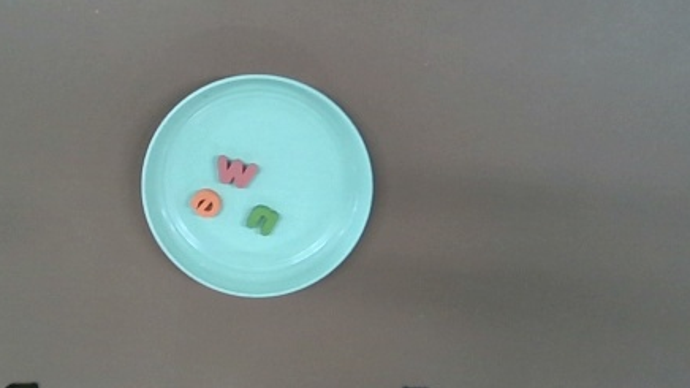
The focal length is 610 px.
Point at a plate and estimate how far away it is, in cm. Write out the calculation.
Location: (282, 222)
Edges: (177, 266), (336, 107)
Apparent size = √((336 - 177)² + (266 - 107)²) = 225 px
True size ≈ 19.8 cm
Distance from the camera = focal length × true size / apparent size = 610 × 19.8 / 225 = 53.7 cm
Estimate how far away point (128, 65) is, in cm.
52.8
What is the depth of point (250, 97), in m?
0.525
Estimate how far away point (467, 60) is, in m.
0.524
